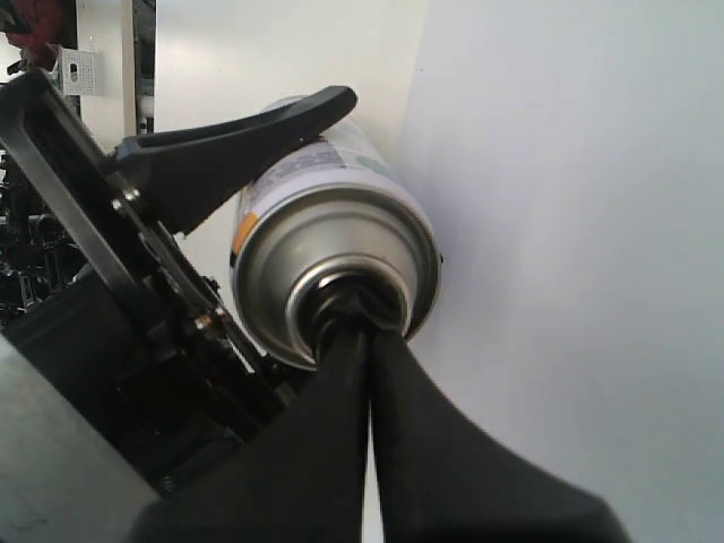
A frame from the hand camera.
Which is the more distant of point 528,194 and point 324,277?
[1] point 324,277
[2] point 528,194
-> 2
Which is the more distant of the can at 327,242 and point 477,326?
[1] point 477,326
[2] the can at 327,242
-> 1
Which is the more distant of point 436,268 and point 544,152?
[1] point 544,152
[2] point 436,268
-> 1
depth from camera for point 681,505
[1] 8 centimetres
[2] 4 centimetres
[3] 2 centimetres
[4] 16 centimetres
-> 4
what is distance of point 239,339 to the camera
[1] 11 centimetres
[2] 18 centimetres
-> 2
